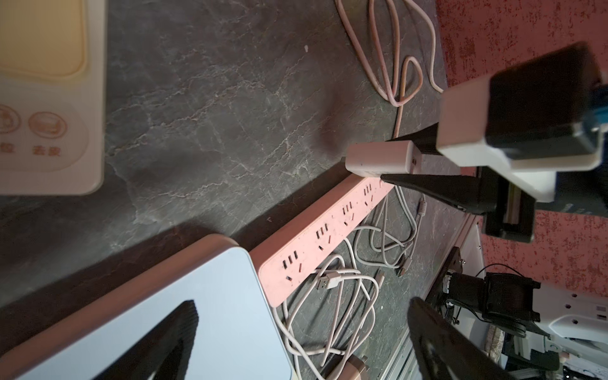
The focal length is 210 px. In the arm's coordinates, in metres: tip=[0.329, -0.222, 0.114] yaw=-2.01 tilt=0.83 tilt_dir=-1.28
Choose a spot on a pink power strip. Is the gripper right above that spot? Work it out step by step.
Pink power strip: pixel (292, 252)
Going straight down, the gripper lands at: (238, 269)
Gap right in the image ≈ 0.051 m
Gap up in the image ≈ 0.003 m
Image right, in the arm's axes = (cos(yaw), sin(yaw)) = (cos(-2.01), sin(-2.01)) = (-0.425, -0.905)
Image up, in the arm's axes = (-sin(yaw), cos(yaw)) = (0.905, -0.425)
Move = gap right × image right + gap up × image up = 0.051 × (-0.425, -0.905) + 0.003 × (0.905, -0.425) = (-0.019, -0.047) m
Goal = tip + move = (0.329, -0.222) + (-0.019, -0.047) = (0.310, -0.269) m
Length of the move = √((-0.019)² + (-0.047)²) = 0.051 m
Lined up (within 0.02 m)? 0.051 ≥ 0.02, so no
